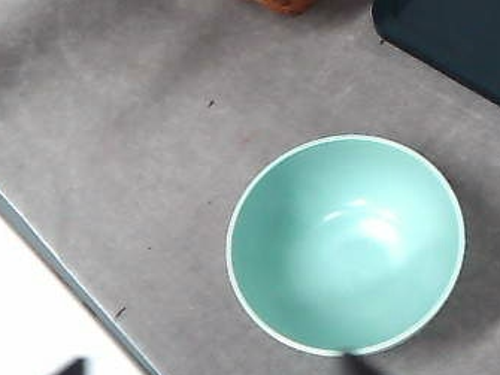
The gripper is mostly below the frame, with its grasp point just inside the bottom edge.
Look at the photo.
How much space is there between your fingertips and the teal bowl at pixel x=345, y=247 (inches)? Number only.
11.0
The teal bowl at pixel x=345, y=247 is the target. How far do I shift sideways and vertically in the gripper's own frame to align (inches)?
3.1 to the right / 3.5 down
